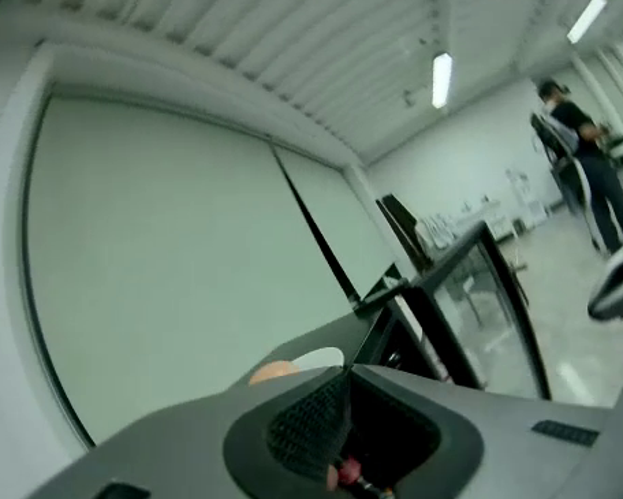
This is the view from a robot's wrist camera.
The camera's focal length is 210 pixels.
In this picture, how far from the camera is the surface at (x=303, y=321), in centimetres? From the viewpoint of this photo, the surface at (x=303, y=321) is 113.8 cm away.
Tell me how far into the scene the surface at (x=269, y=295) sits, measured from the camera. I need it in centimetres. In this image, the depth of the surface at (x=269, y=295) is roughly 106.7 cm.
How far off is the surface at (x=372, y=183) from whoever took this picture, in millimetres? The z-distance from the camera to the surface at (x=372, y=183) is 4001 mm.
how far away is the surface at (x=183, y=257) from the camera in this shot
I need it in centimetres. The camera is separated from the surface at (x=183, y=257) by 83.0 cm.
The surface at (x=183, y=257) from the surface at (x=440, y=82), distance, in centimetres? The surface at (x=183, y=257) and the surface at (x=440, y=82) are 316.3 cm apart.
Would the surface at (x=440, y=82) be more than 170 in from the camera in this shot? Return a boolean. False
